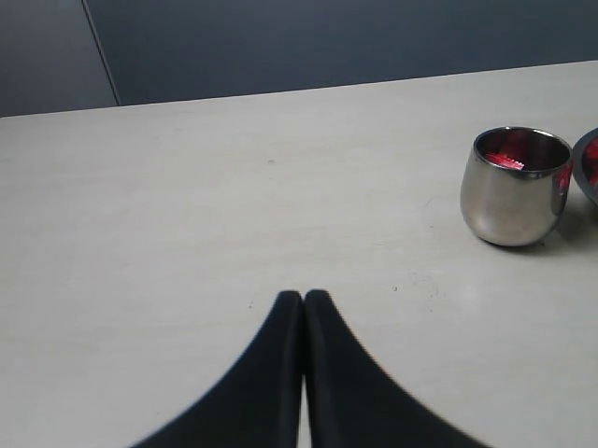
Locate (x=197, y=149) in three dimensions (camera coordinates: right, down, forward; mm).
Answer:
(-125, -67, 576)

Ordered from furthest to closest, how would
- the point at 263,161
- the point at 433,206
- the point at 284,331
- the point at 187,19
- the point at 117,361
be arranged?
1. the point at 187,19
2. the point at 263,161
3. the point at 433,206
4. the point at 117,361
5. the point at 284,331

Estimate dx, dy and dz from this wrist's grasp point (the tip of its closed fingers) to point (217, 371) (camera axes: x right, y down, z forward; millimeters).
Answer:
(-56, 82, 193)

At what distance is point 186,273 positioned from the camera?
394 mm

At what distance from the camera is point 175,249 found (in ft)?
1.382

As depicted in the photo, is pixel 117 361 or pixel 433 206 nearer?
pixel 117 361

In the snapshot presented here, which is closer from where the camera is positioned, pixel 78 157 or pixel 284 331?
pixel 284 331

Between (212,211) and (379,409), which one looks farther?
(212,211)

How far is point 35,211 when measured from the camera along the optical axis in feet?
1.613

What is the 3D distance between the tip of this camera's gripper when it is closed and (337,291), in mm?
249

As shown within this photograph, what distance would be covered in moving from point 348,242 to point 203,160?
231 millimetres

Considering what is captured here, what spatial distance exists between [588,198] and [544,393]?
0.180 metres

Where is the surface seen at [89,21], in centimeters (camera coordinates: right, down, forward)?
(-39.6, -34.5, 88.4)

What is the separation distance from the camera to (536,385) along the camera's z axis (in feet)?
0.935

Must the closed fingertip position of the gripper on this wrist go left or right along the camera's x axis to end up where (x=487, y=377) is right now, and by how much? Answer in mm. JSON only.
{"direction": "right", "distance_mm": 118}

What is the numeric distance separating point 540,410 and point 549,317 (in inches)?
3.01

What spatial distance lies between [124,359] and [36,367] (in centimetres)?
6.3

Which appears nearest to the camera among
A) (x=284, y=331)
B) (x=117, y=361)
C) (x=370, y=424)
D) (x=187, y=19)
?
(x=370, y=424)

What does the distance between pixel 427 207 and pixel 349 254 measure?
10.0 cm

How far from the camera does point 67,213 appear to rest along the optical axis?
484 mm

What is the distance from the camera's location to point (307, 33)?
0.911 metres

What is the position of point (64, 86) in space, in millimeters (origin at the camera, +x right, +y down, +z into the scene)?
(-447, -225, 894)

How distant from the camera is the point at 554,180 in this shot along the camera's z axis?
33.9 cm

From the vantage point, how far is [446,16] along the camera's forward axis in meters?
0.903

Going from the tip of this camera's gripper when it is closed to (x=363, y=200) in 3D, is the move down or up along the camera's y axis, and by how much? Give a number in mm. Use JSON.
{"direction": "up", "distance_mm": 35}

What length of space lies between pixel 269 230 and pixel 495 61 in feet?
2.455

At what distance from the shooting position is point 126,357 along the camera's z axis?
0.328m
